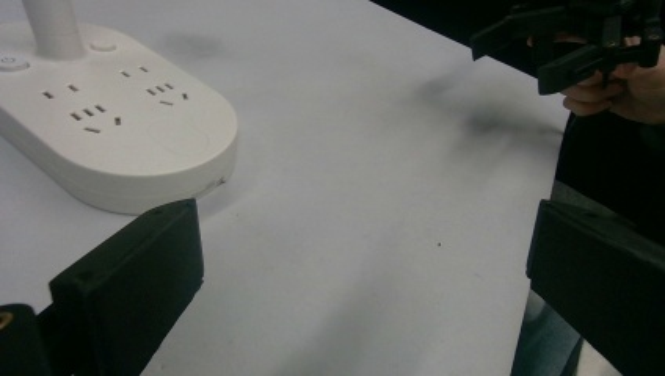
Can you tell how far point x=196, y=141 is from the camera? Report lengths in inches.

Around 7.4 in.

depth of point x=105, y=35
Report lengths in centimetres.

Around 23.6 cm.

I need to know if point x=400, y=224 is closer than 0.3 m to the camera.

Yes.

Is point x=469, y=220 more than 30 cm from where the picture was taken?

No.

